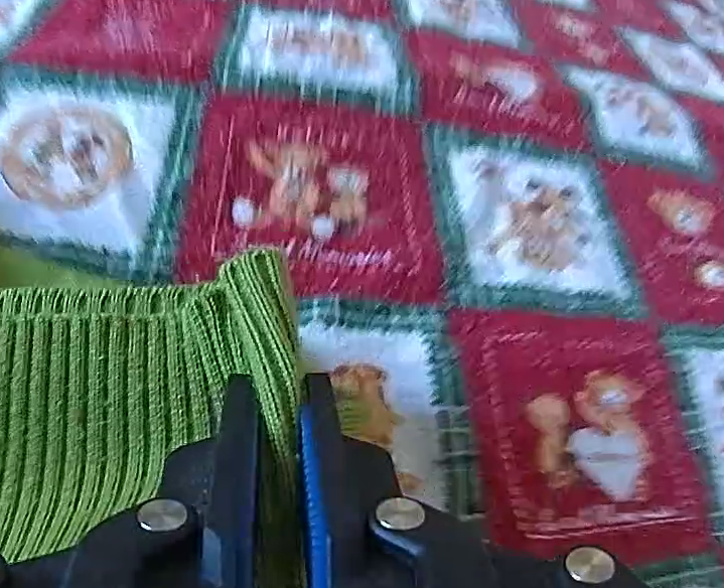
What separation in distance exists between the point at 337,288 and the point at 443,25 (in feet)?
0.679

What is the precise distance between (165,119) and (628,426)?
0.666ft

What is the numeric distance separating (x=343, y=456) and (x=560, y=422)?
11.8 centimetres

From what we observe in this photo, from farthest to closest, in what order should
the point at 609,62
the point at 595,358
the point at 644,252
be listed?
the point at 609,62, the point at 644,252, the point at 595,358

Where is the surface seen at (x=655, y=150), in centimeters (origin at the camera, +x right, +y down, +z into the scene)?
(16.1, -7.3, 30.4)

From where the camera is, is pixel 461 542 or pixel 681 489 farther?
pixel 681 489

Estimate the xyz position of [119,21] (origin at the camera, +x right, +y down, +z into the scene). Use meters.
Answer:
(-0.114, -0.130, 0.260)

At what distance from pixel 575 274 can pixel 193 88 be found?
6.71 inches

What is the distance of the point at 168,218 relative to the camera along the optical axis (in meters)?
0.198

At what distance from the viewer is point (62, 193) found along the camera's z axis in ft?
0.625

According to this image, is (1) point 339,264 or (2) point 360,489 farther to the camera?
(1) point 339,264

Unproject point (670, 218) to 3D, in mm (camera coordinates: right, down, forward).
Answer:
(149, -32, 270)

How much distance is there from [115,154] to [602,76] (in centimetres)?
28.5

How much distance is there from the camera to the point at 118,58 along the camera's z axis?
24.1cm

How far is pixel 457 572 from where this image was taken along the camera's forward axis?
0.220 feet

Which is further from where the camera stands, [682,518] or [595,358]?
[595,358]

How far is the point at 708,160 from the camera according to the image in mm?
315

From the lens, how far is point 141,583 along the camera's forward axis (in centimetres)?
6.3

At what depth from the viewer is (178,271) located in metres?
0.188

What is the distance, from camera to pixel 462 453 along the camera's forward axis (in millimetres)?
174

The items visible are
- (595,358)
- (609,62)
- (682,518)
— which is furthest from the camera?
(609,62)

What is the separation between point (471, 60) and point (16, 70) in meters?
0.225

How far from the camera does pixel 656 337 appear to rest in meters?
0.222
